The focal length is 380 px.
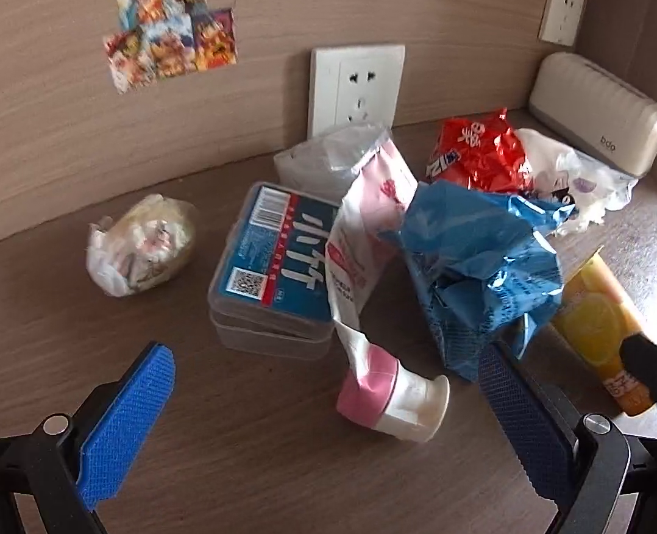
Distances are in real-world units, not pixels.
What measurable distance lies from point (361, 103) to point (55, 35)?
0.236m

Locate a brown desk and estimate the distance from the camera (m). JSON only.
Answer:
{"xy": [261, 478], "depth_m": 0.137}

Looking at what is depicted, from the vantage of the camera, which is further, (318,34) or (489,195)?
(318,34)

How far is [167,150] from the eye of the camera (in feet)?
0.799

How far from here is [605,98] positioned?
0.967 ft

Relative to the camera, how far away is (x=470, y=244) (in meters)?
0.137

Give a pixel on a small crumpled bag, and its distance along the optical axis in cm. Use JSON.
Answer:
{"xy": [142, 243], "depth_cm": 16.5}

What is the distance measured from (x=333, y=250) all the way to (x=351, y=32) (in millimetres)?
186

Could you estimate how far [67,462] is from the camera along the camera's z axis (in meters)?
0.056

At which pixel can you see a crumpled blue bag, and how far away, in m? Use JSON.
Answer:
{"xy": [481, 258], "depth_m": 0.135}

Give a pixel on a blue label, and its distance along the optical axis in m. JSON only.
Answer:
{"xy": [277, 258], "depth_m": 0.166}

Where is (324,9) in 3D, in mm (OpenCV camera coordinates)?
(-2, -181, 220)

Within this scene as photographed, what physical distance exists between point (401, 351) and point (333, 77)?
0.656ft

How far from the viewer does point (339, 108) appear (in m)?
0.279

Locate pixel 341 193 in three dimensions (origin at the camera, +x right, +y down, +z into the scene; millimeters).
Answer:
(8, -43, 219)

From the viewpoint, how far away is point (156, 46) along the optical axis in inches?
7.32

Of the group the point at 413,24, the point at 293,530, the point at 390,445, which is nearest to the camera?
the point at 293,530

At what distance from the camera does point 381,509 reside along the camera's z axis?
0.427ft

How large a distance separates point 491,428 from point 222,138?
0.255m

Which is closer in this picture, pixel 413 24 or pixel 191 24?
pixel 191 24

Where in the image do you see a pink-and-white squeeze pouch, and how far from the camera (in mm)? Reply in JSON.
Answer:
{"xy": [383, 380], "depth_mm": 135}

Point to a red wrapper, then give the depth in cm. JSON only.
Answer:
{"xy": [481, 152], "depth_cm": 21.7}

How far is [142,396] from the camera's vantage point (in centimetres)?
8.8
